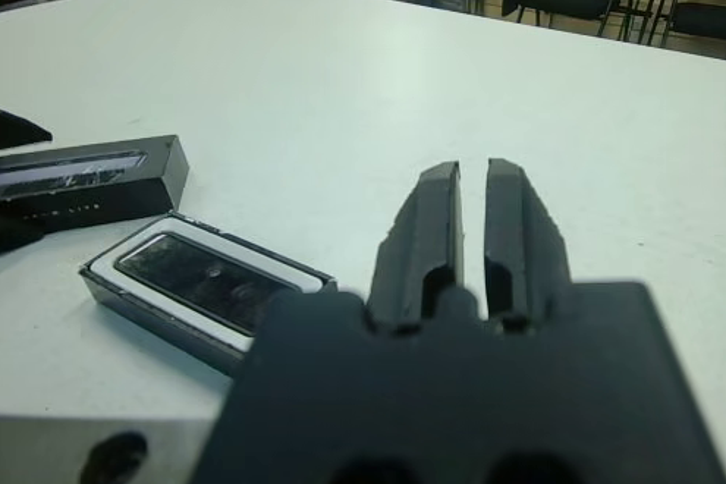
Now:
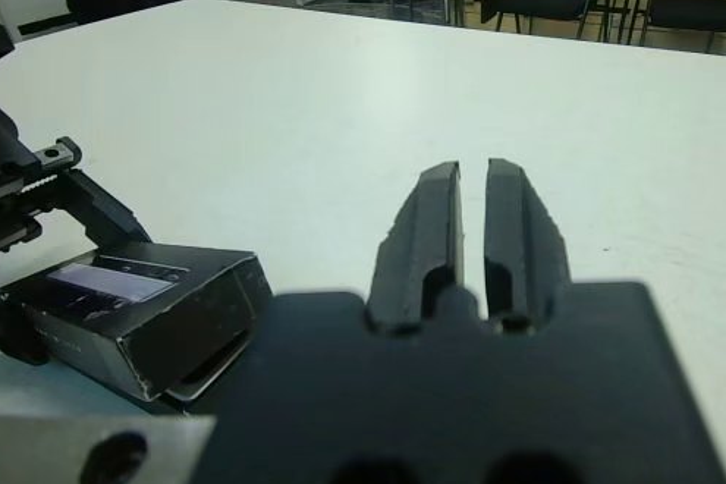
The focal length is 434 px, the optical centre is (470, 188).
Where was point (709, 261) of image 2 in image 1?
out of view
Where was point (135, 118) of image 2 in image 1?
[174, 83]
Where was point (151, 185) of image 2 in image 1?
[194, 149]
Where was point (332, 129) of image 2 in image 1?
[368, 109]
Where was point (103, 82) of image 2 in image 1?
[140, 46]
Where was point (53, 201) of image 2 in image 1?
moved
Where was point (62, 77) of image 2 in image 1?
[98, 37]
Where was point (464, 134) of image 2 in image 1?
[497, 123]
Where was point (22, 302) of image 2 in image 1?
moved
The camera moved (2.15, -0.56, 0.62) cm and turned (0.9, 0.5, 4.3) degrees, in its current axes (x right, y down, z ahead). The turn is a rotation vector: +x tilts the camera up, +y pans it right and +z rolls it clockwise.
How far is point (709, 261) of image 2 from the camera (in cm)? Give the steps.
Match in image 1: out of view, so can't triangulate
Depth ≈ 24.4 cm
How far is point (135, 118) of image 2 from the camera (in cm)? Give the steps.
Match in image 1: (174, 83)
Lens distortion: small
Corrected for the turn = (174, 83) rotated by (-0.9, -0.5, -4.3) degrees = (163, 112)
Parallax in x = 163 - 135 = 28 px
Pixels from centre = 163 - 470 = -307 px
Depth = (focal length × move right - pixels from centre × move ahead) / parallax = (434 × 2.15 - (-307) × 0.62) / 28 = (933.1 - (-190.34)) / 28 = 1123.44 / 28 = 40.1 cm
